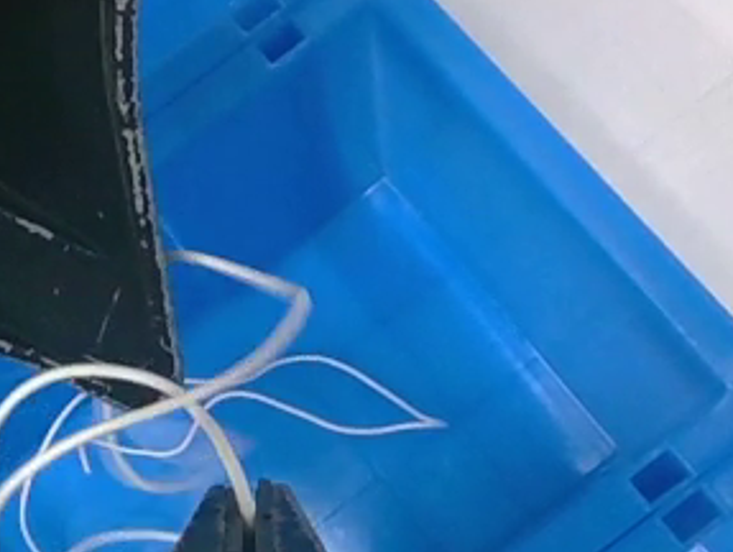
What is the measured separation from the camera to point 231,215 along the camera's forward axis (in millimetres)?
309

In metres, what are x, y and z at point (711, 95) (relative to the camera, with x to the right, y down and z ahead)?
(0.121, -0.062, 0.377)

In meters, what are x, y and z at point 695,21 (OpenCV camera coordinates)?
(0.117, -0.090, 0.386)

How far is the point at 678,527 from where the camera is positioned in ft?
0.737

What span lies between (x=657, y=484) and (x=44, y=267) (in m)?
0.144

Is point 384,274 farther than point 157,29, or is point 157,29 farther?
point 157,29

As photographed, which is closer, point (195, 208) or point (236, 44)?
point (236, 44)

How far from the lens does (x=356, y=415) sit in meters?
0.344

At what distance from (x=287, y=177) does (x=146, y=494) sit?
0.398ft

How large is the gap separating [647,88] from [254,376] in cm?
17.5

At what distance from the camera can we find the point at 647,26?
1.269 feet

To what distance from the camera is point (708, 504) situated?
0.741 ft

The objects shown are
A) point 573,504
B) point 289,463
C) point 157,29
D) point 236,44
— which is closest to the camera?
point 573,504

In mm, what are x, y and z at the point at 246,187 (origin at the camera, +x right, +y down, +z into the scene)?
(-37, -26, 302)

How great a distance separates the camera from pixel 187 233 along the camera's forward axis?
0.984 feet

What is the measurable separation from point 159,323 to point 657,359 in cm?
13.8

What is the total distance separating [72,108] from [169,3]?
260 mm

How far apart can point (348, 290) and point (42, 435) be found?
12.1cm

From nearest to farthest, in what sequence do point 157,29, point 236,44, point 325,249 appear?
point 236,44 < point 325,249 < point 157,29

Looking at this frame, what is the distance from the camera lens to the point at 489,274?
1.101ft

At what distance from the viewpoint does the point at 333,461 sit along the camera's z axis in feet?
1.115

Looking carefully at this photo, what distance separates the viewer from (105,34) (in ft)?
0.479

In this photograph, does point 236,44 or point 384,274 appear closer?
point 236,44
